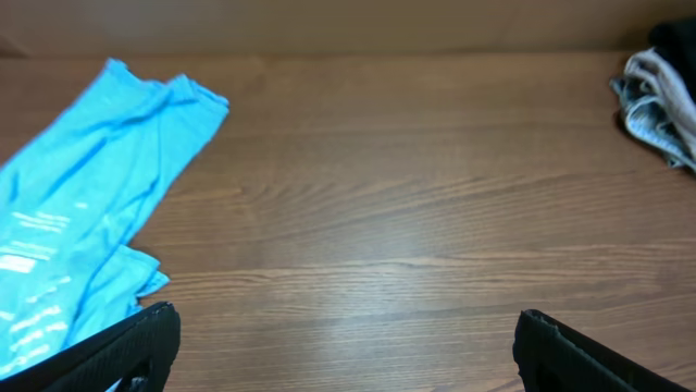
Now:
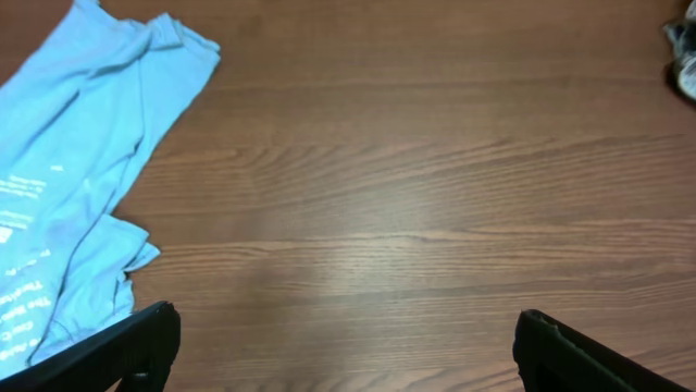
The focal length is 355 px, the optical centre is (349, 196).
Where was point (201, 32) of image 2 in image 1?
[213, 89]
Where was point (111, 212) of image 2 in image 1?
[127, 244]
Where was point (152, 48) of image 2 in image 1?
[171, 103]
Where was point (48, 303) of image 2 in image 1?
[64, 327]
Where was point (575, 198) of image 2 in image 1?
[546, 227]
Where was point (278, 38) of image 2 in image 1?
[280, 94]
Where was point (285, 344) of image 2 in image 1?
[283, 366]
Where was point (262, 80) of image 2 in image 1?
[265, 128]
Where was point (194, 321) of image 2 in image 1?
[198, 344]
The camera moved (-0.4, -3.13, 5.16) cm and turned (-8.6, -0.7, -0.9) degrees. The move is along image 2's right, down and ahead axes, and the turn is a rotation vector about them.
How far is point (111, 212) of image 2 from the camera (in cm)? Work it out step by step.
In image 1: (127, 244)
Lens distortion: small
Corrected for the turn = (127, 244) rotated by (8.6, 0.7, 0.9) degrees = (134, 187)
Shift in y = 187 - 212 = -25 px
Pixels from centre = 187 - 196 = -9 px
Depth = (focal length × move down - pixels from centre × move ahead) / shift = (355 × (-3.13) - (-9) × 5.16) / (-25) = (-1111.15 - (-46.44)) / (-25) = -1064.71 / (-25) = 42.6 cm
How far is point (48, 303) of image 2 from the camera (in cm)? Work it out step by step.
In image 1: (64, 327)
Lens distortion: small
Corrected for the turn = (64, 327) rotated by (8.6, 0.7, 0.9) degrees = (81, 264)
Shift in y = 264 - 303 = -39 px
Pixels from centre = 264 - 196 = 68 px
Depth = (focal length × move down - pixels from centre × move ahead) / shift = (355 × (-3.13) - 68 × 5.16) / (-39) = (-1111.15 - 350.88) / (-39) = -1462.03 / (-39) = 37.5 cm
